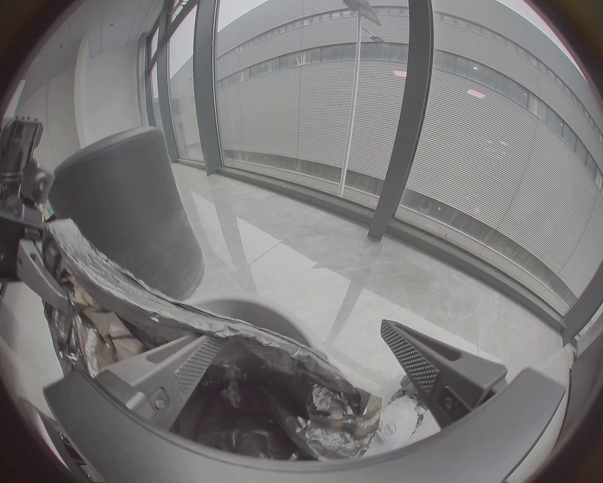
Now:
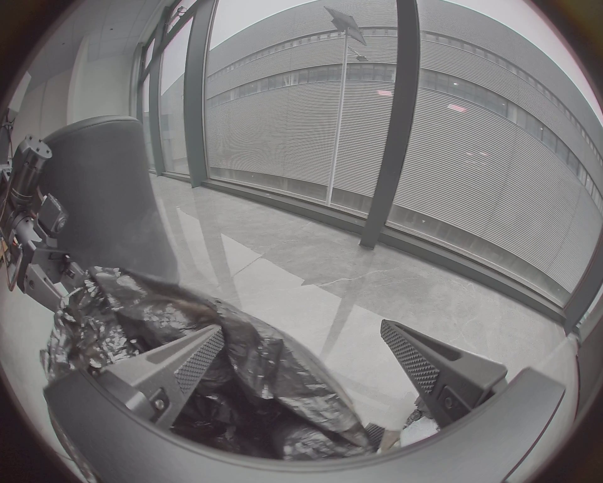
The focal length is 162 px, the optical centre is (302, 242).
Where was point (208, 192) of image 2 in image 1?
[223, 180]
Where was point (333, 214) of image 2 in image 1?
[343, 204]
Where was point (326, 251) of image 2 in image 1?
[335, 241]
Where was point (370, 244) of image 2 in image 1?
[377, 235]
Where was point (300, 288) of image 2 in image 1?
[310, 275]
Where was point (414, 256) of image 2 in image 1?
[418, 249]
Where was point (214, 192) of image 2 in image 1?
[229, 180]
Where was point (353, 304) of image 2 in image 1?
[357, 292]
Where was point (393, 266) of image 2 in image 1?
[397, 258]
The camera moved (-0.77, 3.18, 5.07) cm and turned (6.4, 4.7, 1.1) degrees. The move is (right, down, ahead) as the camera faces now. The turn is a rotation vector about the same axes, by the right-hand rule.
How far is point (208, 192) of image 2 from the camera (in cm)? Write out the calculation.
Match in image 1: (223, 180)
Lens distortion: too large to triangulate
Estimated depth ≈ 107.2 cm
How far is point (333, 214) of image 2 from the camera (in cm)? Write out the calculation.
Match in image 1: (343, 204)
Lens distortion: small
With the camera's turn undone = (343, 204) rotated by (-6.4, -4.7, -1.1) degrees = (328, 223)
Parallax in y = 223 − 214 = 9 px, too small to triangulate
Estimated depth ≈ 72.6 cm
